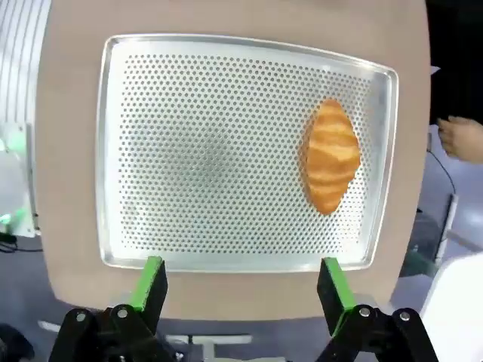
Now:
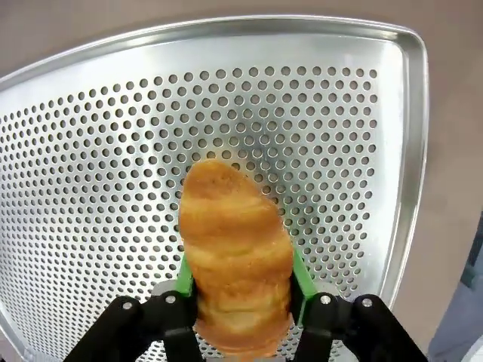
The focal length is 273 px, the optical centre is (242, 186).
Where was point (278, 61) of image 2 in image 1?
[348, 73]
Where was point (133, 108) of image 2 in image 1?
[293, 76]
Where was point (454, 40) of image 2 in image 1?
[411, 76]
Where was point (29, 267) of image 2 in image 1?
[185, 152]
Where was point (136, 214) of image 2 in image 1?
[283, 122]
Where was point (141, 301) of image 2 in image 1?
[268, 174]
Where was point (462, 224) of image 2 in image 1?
[415, 159]
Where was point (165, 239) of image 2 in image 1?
[294, 136]
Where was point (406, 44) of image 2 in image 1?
[391, 75]
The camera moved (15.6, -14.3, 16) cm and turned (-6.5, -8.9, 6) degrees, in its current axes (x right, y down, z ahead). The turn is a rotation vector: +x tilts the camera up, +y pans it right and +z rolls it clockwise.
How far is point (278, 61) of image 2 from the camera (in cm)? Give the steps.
Same point in image 1: (348, 73)
Lens distortion: too large to triangulate
Depth ≈ 12.7 cm
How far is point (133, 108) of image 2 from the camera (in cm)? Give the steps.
Same point in image 1: (293, 76)
Lens distortion: too large to triangulate
Depth ≈ 13.6 cm
